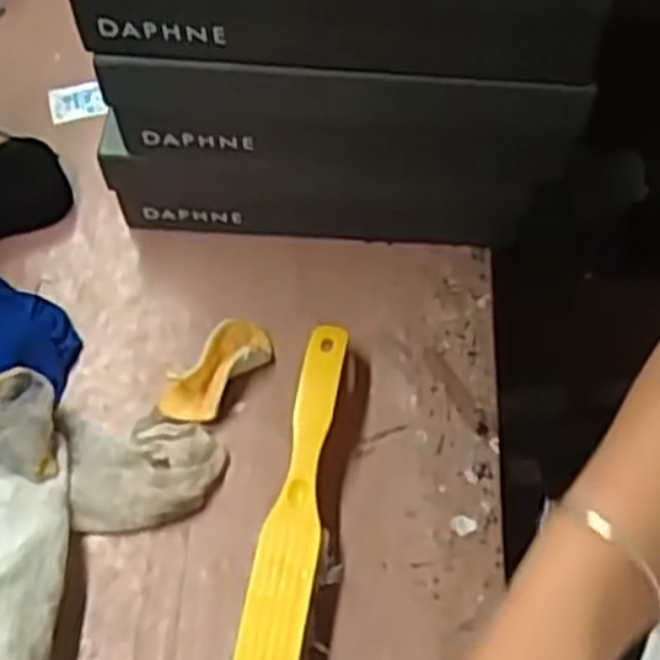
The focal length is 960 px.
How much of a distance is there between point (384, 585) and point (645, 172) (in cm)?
99.1

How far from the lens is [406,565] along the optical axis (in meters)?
0.610

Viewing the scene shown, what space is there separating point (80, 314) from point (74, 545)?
16.6 centimetres

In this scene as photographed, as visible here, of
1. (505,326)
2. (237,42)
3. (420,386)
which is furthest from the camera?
(505,326)

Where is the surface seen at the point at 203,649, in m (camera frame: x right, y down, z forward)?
(-0.076, 0.191, 0.595)

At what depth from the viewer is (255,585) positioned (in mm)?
581

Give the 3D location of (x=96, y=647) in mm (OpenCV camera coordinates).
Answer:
(-139, 188, 591)

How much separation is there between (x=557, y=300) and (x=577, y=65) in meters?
0.543

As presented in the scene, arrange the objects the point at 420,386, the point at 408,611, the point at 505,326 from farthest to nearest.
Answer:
the point at 505,326 > the point at 420,386 > the point at 408,611

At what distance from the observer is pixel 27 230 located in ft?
2.354

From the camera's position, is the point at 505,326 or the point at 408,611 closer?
the point at 408,611

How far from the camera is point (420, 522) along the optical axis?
621 mm

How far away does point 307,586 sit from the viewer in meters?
0.574

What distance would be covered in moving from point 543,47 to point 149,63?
0.228 metres

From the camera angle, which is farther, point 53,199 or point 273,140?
point 53,199

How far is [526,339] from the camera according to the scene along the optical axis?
1116mm

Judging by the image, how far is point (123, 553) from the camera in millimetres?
618

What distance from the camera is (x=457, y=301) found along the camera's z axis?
695mm

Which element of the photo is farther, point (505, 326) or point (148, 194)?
point (505, 326)

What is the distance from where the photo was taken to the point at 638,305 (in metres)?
1.079

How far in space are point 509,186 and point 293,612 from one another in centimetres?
30.8

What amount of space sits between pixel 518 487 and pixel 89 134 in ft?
2.704

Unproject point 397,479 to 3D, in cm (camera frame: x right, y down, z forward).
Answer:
(4.4, 9.7, 63.3)
